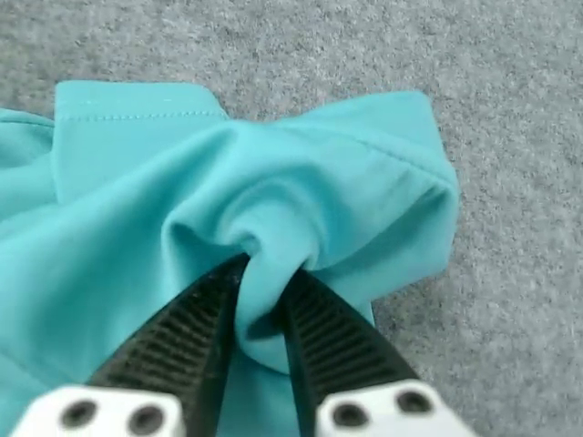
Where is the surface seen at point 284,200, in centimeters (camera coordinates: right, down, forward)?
(0.0, -0.4, 12.5)

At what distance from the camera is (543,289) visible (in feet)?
0.598

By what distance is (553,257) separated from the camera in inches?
7.35

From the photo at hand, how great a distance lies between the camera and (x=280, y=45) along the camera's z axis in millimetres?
185

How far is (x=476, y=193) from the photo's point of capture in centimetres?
19.0

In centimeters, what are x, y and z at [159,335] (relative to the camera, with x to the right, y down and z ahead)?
(-2.9, 2.8, 9.6)

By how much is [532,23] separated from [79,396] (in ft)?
0.812

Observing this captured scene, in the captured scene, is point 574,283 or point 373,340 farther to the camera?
point 574,283

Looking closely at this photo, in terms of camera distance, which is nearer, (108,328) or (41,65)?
(108,328)

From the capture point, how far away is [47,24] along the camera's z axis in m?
0.169

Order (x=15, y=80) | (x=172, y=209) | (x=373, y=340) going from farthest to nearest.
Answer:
1. (x=15, y=80)
2. (x=172, y=209)
3. (x=373, y=340)

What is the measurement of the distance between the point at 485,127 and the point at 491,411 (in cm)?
12.4

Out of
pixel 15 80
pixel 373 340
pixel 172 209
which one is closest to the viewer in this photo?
pixel 373 340

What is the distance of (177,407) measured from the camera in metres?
0.075

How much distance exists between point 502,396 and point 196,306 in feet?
0.450

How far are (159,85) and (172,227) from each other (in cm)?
5.8

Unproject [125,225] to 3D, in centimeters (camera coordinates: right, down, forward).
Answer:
(-5.0, 0.4, 12.8)

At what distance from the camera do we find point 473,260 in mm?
182

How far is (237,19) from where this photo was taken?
0.184 m

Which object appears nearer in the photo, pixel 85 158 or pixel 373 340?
pixel 373 340

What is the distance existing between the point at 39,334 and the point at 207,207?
0.064m

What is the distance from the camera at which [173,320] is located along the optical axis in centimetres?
10.1
